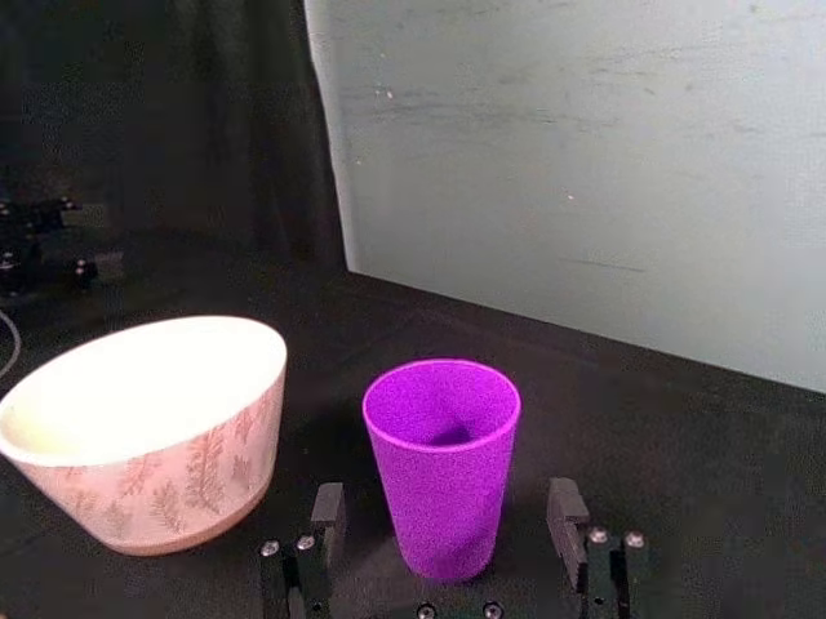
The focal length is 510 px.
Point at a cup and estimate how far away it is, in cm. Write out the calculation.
Pixel: (440, 415)
Edges: (410, 568), (450, 359)
Span in the image = sqrt((450 - 410)^2 + (568 - 359)^2) = 213 px
Physical span: about 9.8 cm
Depth = focal length * physical span / span in the image = 510 * 9.8 / 213 = 23.5 cm
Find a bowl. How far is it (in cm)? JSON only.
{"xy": [145, 431], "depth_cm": 30.2}
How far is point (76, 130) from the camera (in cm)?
73.7
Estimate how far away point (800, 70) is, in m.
0.502
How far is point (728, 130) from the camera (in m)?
0.556
